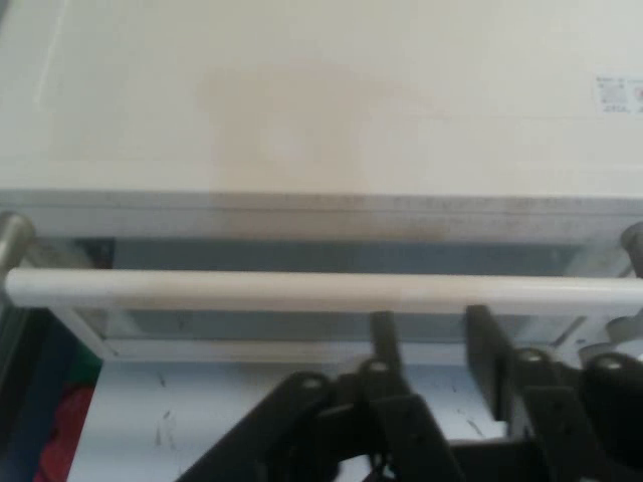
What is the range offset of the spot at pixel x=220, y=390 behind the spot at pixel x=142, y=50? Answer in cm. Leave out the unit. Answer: 21.3
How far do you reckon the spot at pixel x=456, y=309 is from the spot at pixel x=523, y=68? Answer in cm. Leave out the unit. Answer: 15.7
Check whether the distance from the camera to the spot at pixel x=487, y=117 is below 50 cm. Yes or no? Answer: Yes.
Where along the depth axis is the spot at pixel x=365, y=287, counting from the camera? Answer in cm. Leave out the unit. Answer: 32.6
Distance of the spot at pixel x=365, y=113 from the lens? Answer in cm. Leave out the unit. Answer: 35.8
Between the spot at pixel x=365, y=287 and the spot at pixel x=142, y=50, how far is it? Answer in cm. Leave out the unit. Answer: 20.2
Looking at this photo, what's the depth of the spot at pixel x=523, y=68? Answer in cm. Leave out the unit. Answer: 37.4
